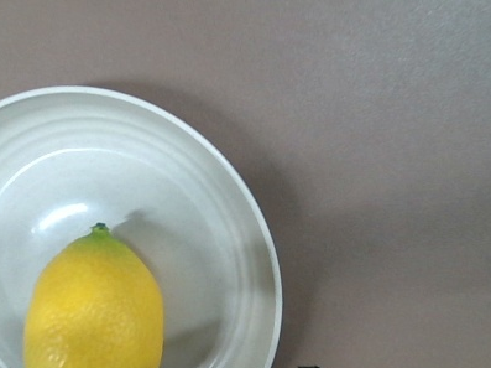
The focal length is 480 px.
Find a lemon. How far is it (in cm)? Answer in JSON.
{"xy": [93, 333], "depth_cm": 19.4}
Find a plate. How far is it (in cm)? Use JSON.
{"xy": [52, 161], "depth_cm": 24.2}
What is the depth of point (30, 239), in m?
0.252
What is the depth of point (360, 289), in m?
0.235
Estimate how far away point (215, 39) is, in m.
0.231
